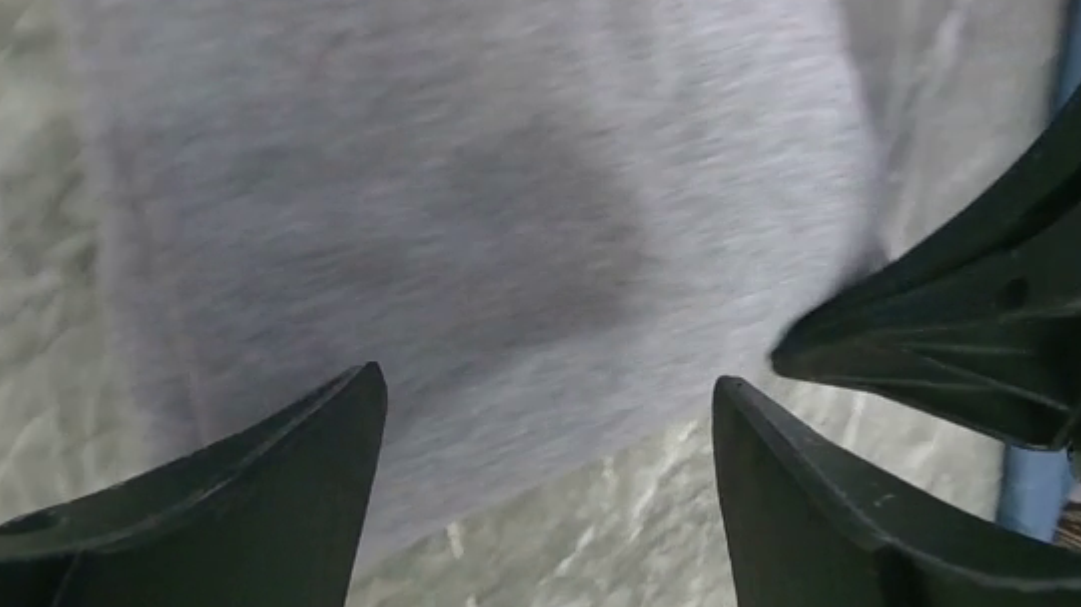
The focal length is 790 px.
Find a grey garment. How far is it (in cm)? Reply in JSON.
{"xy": [474, 100], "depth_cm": 16.8}
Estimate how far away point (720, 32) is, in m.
0.19
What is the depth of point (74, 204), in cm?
14.4
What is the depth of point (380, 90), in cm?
16.0
